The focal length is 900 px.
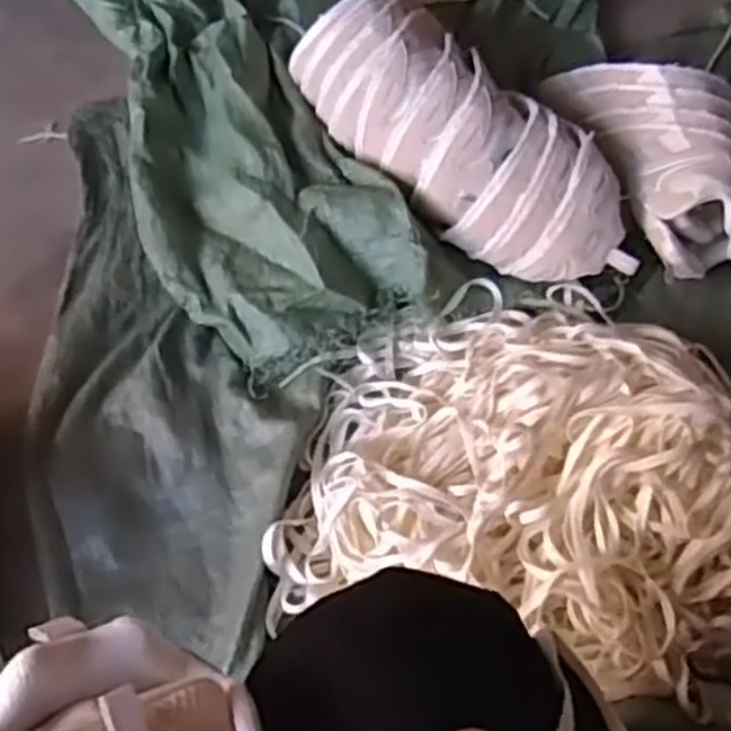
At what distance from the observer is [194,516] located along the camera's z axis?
2.687 ft

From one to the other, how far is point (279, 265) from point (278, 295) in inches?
1.58

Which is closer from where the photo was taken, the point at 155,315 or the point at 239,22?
the point at 155,315

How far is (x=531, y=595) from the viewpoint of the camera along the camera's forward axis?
0.705m

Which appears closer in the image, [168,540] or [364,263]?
[168,540]

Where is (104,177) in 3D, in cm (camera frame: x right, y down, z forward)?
(-29.3, -21.3, 100.7)

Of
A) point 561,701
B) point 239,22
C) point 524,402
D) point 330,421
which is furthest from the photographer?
point 239,22

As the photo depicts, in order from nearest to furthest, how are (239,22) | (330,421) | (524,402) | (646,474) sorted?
1. (646,474)
2. (524,402)
3. (330,421)
4. (239,22)

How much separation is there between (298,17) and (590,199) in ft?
1.546

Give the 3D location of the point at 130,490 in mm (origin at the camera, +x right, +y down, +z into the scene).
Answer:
(-211, 111, 833)

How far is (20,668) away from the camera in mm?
351

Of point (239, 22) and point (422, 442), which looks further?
point (239, 22)

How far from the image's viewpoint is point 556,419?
732mm

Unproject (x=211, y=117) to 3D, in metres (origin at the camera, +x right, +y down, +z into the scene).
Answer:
(-0.172, -0.281, 0.995)

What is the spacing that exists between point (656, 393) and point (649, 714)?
0.242 meters

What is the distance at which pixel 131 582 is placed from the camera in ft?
2.610

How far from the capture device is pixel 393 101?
0.881 m

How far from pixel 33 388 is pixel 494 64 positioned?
0.612 m

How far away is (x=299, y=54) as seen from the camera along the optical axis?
98.2cm

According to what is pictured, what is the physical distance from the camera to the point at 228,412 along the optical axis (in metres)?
0.862

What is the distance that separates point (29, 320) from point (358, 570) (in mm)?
425

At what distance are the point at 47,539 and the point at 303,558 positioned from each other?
0.222 meters

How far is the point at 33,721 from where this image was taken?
354 millimetres
